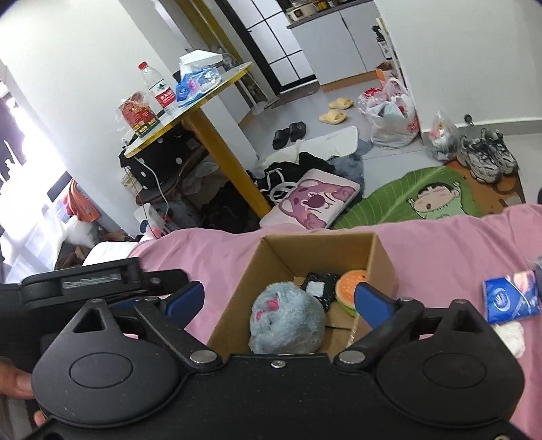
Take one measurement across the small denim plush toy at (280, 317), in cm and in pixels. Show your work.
Physical size ≈ 8.7 cm
Endpoints: (250, 317), (325, 317)
Size in pixels = 325 - 250 = 75 px
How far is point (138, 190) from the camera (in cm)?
137.3
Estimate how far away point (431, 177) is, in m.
0.94
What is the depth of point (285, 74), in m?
2.62
